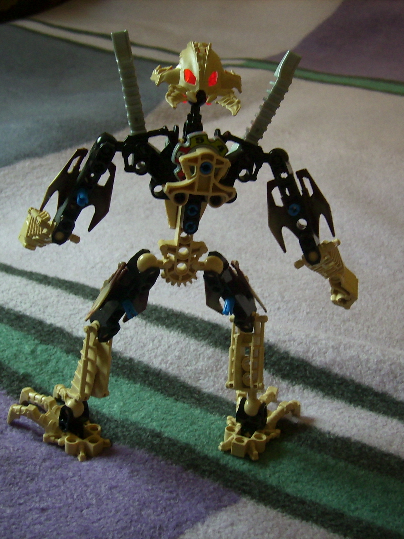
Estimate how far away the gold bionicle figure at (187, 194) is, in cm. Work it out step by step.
Endpoints: (220, 59), (222, 451)
Physical span ≈ 19.7 cm
Span in the image = √((222 - 220)² + (451 - 59)²) = 392 px
Focal length ≈ 660 px
Distance from the camera = focal length × physical span / span in the image = 660 × 19.7 / 392 = 33.2 cm
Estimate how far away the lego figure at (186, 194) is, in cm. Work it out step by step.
Endpoints: (220, 61), (220, 451)
Physical span ≈ 19.5 cm
Span in the image = 451 - 61 = 390 px
Distance from the camera = focal length × physical span / span in the image = 660 × 19.5 / 390 = 33.0 cm
